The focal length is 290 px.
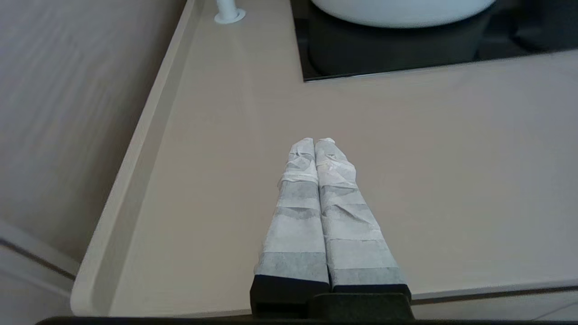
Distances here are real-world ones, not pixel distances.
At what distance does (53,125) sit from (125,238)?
5.94 inches

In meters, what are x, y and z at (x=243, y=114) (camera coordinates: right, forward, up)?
(-0.058, 0.369, 0.065)

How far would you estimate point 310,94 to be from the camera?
37.6cm

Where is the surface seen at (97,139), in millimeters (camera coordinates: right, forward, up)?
(-241, 365, 34)

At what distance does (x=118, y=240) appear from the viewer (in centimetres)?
26.8

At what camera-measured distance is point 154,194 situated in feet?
1.018

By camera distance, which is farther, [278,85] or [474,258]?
[278,85]

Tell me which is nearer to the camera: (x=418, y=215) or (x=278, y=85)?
(x=418, y=215)

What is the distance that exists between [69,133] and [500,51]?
0.541m

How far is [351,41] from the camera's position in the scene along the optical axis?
43.4cm

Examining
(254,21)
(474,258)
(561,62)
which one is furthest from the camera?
(254,21)

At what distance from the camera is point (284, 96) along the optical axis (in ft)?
1.247

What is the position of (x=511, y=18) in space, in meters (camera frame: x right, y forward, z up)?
(0.322, 0.421, 0.214)

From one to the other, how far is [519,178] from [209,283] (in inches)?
11.67

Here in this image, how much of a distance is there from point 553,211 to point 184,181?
1.138ft

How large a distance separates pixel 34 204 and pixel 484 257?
0.406m

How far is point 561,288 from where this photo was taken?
0.216m

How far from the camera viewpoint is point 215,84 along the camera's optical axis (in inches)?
16.34

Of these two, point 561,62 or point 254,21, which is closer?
point 561,62

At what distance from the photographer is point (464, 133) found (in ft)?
1.015

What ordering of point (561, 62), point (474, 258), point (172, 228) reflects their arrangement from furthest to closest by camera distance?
1. point (561, 62)
2. point (172, 228)
3. point (474, 258)

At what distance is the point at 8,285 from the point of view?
0.243 m

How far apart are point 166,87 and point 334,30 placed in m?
0.270
